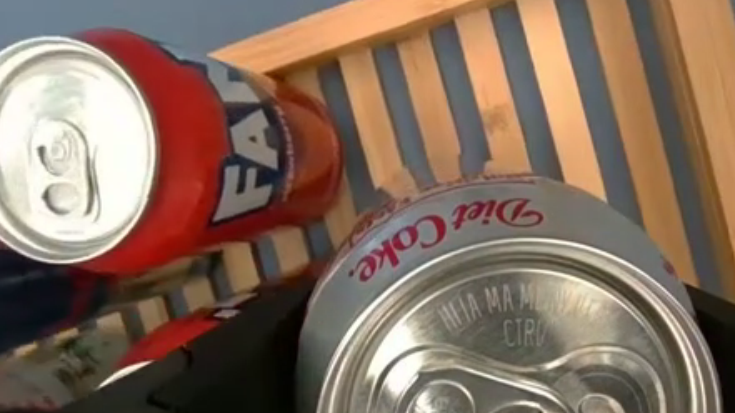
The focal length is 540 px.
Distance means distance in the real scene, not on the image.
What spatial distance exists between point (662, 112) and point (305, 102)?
0.145 metres

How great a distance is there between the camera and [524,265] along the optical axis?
0.072 m

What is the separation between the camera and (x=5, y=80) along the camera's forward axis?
5.49 inches

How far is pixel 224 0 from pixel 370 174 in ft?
0.393

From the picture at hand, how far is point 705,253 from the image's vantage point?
0.662 ft

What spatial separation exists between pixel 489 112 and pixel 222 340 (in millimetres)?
173

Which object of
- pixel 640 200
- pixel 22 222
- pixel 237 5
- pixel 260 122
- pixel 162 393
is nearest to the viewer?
pixel 162 393

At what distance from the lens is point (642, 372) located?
0.232 feet

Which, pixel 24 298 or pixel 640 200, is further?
pixel 640 200

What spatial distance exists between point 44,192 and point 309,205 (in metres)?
0.094

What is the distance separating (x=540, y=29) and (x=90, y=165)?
0.171 meters

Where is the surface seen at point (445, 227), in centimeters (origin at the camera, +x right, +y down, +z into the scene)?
(1.2, 0.3, 7.8)

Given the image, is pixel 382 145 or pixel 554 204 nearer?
pixel 554 204

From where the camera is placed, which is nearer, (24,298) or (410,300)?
(410,300)

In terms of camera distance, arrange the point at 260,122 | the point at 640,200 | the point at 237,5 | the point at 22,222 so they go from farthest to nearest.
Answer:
the point at 237,5 → the point at 640,200 → the point at 260,122 → the point at 22,222

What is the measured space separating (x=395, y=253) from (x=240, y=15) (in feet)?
0.760

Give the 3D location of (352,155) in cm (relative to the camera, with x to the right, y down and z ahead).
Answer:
(-0.6, -2.3, 24.7)

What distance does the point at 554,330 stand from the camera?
72 mm

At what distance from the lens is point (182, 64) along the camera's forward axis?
0.151 m

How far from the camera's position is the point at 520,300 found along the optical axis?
73 mm

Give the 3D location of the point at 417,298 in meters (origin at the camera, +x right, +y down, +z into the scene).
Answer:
(0.007, 0.013, 0.074)

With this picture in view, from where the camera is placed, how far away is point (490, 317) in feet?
0.240

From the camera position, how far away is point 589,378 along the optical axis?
7.2cm
